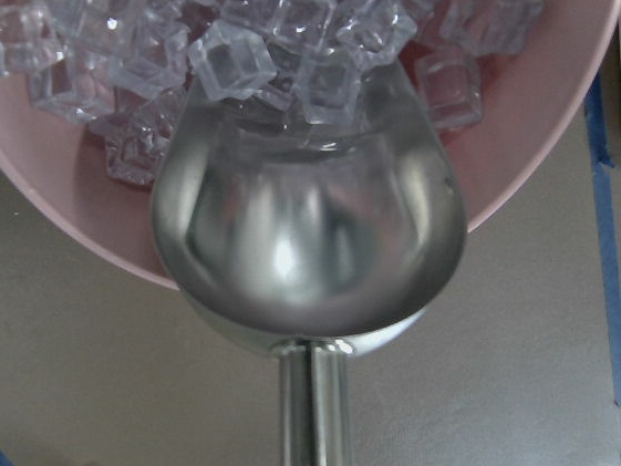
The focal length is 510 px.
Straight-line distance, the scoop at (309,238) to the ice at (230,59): seven centimetres.
